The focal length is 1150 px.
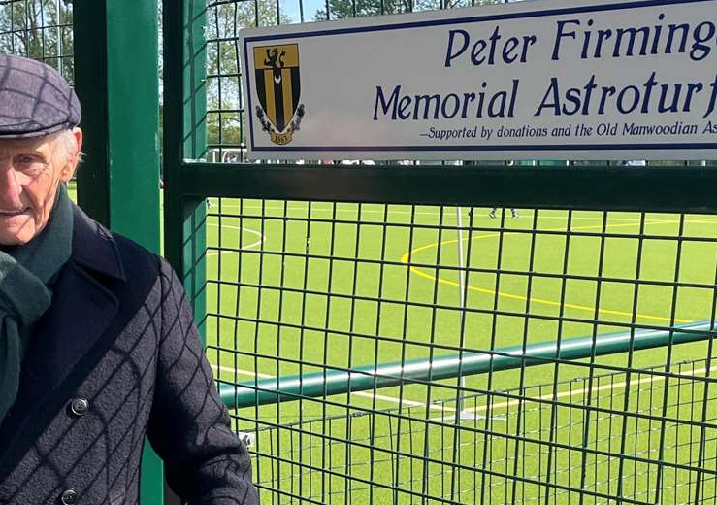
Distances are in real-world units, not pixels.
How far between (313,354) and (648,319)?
8.97 meters

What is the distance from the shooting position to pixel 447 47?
2.11 m

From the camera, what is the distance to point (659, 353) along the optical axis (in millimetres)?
8482

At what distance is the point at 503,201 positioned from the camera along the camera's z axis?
198 cm

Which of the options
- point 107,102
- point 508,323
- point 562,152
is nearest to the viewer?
point 562,152

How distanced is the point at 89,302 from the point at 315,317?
24.4 feet

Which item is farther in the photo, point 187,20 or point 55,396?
point 187,20

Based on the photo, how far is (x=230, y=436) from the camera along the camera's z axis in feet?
7.81

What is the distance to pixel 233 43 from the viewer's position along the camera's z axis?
264 cm

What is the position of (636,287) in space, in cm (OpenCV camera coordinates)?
(42, 5, 170)

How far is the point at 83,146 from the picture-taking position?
9.15ft

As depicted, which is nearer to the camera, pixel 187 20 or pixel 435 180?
pixel 435 180

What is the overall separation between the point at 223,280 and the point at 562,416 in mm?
5672

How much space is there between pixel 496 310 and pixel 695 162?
0.45 metres

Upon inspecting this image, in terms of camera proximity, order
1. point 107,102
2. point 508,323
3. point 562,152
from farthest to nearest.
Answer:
point 508,323 → point 107,102 → point 562,152

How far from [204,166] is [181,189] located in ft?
0.31

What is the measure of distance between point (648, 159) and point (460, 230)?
1.13 ft

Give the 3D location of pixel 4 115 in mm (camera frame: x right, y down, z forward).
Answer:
(-616, -238, 2103)

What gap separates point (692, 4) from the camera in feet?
5.71

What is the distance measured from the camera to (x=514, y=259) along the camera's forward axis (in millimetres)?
24257

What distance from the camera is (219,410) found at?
2.40m

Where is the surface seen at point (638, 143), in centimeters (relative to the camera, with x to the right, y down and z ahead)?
(45, -18, 183)

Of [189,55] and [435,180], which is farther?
[189,55]
